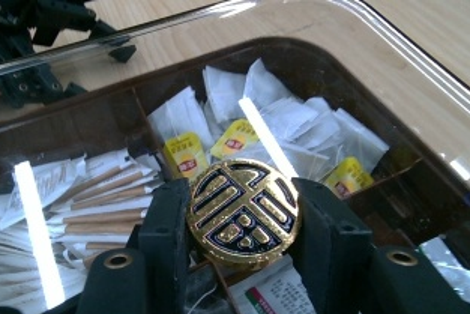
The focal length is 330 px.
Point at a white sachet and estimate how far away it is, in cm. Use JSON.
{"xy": [224, 81], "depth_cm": 22.4}
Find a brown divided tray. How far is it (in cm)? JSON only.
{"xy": [418, 205], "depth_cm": 18.6}
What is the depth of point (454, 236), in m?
0.17
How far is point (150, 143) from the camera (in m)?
0.23
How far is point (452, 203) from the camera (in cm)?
16.4
